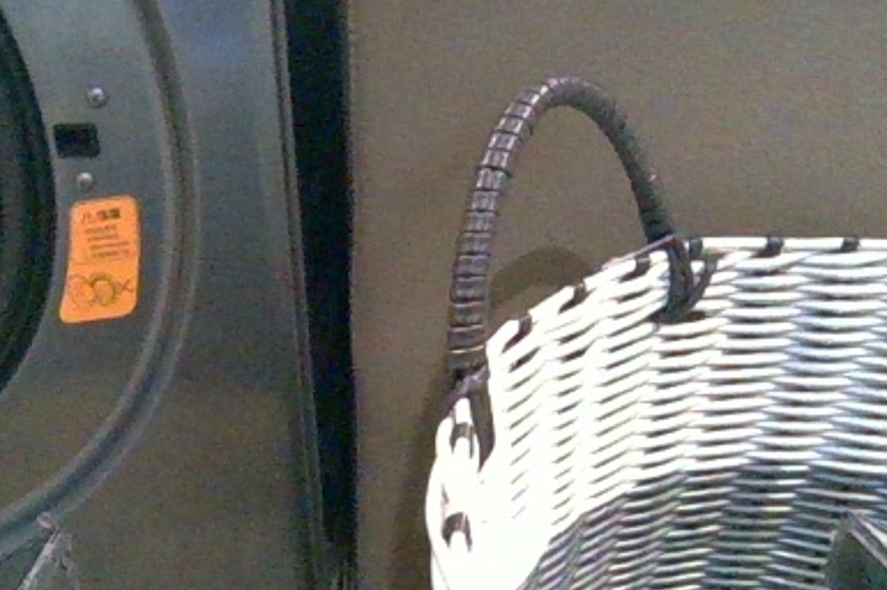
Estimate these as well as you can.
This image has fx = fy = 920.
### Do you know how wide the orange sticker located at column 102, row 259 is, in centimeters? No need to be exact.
around 3 cm

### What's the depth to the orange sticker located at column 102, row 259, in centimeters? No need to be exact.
around 42 cm

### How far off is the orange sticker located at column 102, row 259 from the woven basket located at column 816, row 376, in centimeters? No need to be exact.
around 32 cm

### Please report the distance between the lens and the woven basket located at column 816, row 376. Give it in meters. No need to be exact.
around 0.41 m

